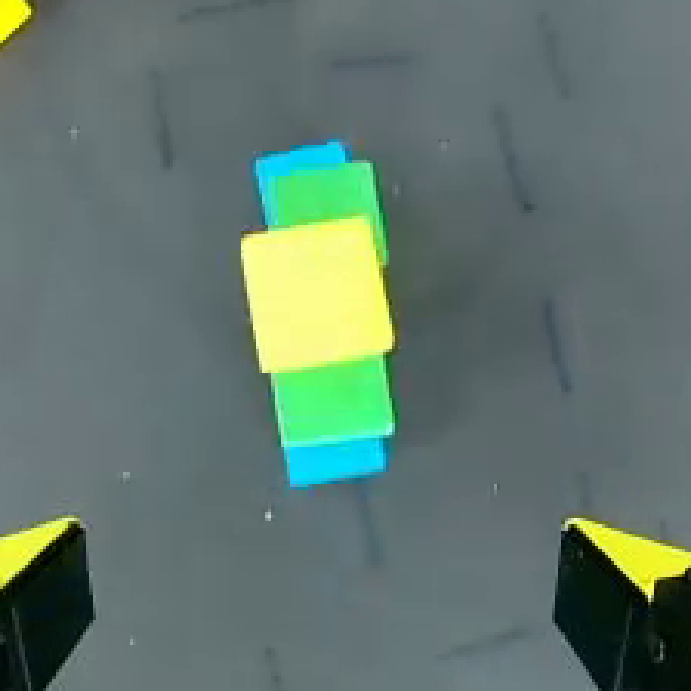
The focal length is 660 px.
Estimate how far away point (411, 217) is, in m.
0.24
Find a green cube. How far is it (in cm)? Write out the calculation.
Position in the image: (331, 192)
Endpoints: (273, 212), (380, 212)
Size in pixels = 380 − 273 = 107 px
Real size ≈ 3.0 cm
Depth = focal length × real size / size in pixels = 660 × 3.0 / 107 = 18.5 cm
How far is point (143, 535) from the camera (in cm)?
22.1
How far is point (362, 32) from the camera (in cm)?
25.0
